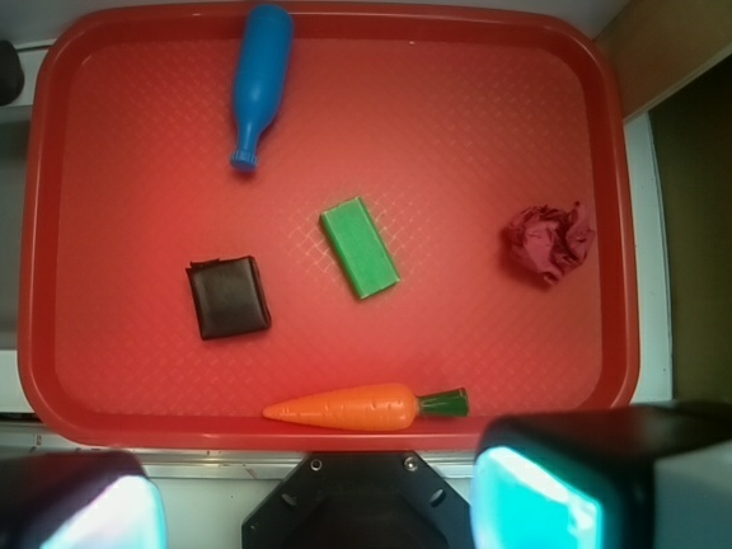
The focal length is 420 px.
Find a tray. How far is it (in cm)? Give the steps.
Location: (317, 50)
Edge pixels: (23, 226), (630, 226)
Size in pixels = 630 - 23 = 607 px
True size ≈ 41.2 cm
Distance from the camera = focal length · true size / size in pixels = 420 · 41.2 / 607 = 28.5 cm
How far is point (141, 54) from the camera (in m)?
0.291
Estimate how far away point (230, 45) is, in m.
0.294
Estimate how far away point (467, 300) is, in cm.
28.5
